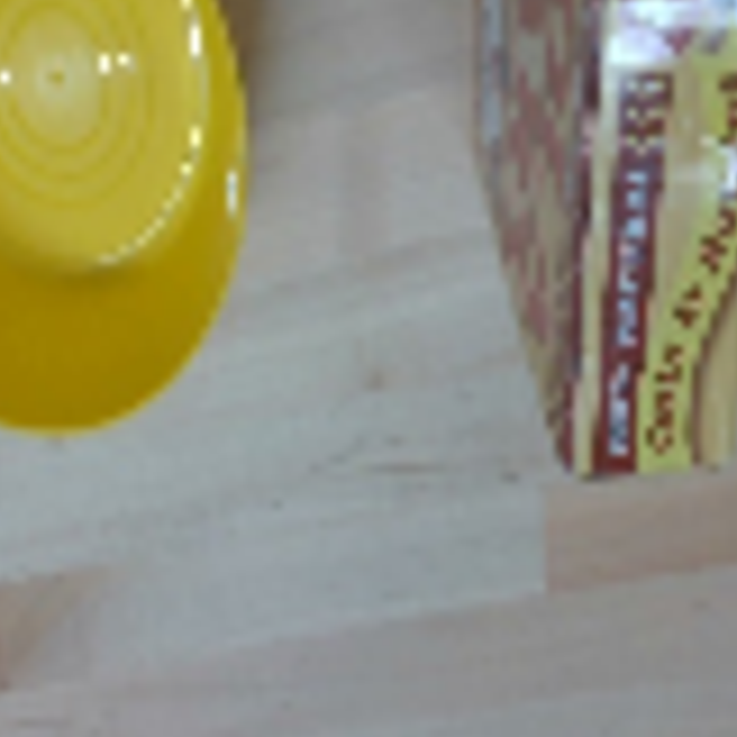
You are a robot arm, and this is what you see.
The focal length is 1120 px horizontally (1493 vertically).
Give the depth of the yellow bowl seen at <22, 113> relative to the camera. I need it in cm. about 34.3 cm
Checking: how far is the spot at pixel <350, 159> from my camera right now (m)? about 0.350 m
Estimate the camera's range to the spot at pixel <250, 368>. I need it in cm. about 36.9 cm
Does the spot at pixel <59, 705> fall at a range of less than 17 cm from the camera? no
